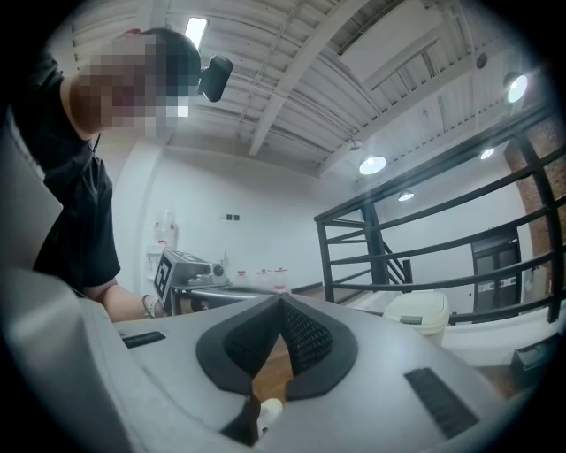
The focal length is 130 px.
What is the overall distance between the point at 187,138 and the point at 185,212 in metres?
1.67

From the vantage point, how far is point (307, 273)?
2780 mm

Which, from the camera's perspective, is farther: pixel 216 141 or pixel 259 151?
pixel 259 151

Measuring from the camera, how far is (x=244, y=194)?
2.61 meters

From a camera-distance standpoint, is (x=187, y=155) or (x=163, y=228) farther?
(x=187, y=155)

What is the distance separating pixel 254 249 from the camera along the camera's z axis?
2411 mm

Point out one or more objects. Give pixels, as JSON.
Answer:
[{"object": "bin", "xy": [423, 312]}]

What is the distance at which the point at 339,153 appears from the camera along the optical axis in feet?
10.25

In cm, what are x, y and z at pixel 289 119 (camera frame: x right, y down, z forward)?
(14.0, -217.2, 230.8)

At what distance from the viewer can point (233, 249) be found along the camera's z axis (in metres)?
2.25

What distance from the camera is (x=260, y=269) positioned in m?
2.35

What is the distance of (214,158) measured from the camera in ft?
8.06

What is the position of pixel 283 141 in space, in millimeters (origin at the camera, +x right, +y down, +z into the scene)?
(16, -1996, 2863)

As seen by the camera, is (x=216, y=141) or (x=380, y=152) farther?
(x=380, y=152)

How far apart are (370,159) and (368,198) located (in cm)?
186.5

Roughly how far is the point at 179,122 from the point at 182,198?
160.1 centimetres

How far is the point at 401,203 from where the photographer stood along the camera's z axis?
13.076 ft

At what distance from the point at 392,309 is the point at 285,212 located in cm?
264.1
